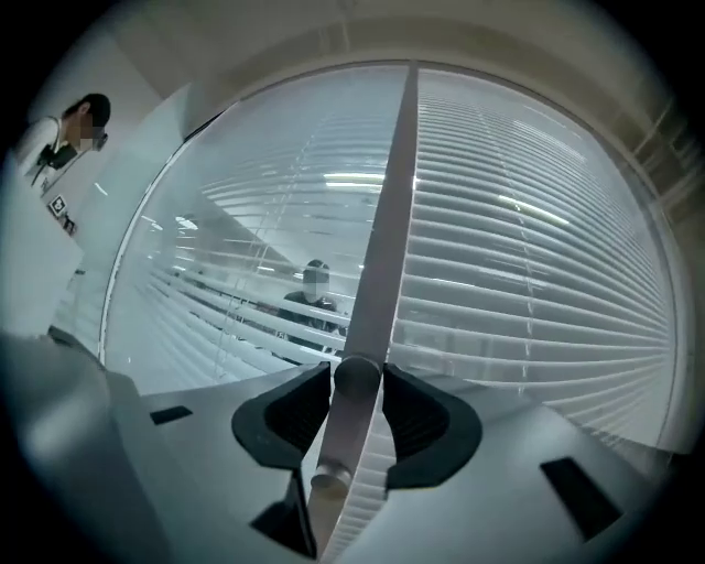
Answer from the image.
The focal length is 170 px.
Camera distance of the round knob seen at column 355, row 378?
10.8 cm
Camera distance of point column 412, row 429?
6.7 cm
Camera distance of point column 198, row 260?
22.1 cm
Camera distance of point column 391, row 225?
14.5 cm
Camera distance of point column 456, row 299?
13.6 cm
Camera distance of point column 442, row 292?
13.9 cm
